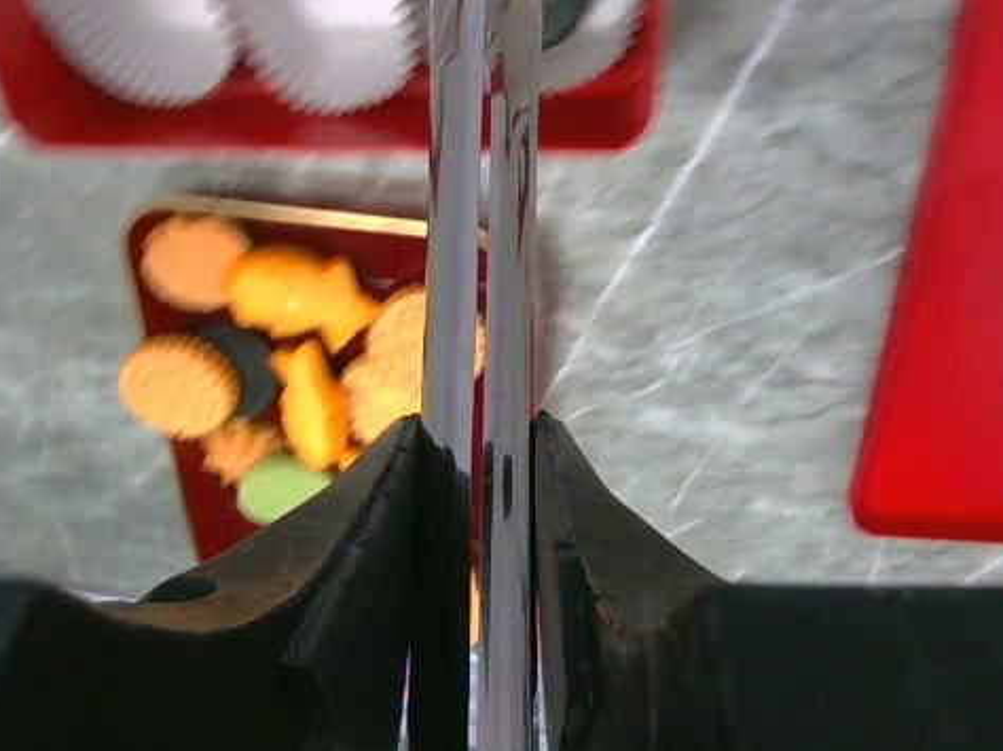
On which side should I place a label so it sits over the orange flower cookie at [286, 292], right or left?
(A) left (B) right
A

If the camera pans left, does the orange flower cookie leave the frame later or earlier than whatever is at the centre right now?
(A) later (B) earlier
A

